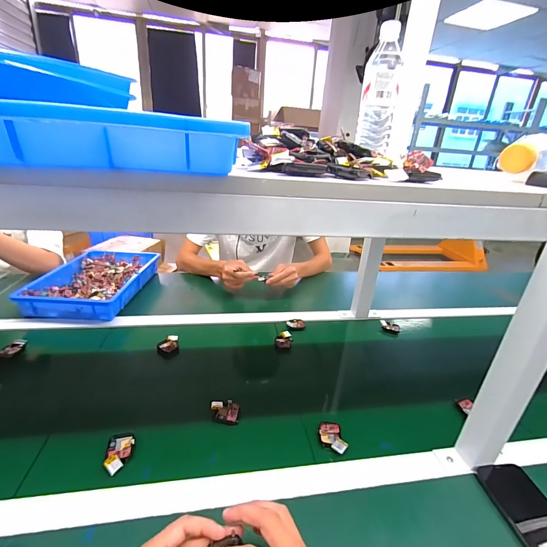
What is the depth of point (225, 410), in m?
0.530
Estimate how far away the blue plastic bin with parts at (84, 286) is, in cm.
91.1
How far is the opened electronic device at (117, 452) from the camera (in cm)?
45.8
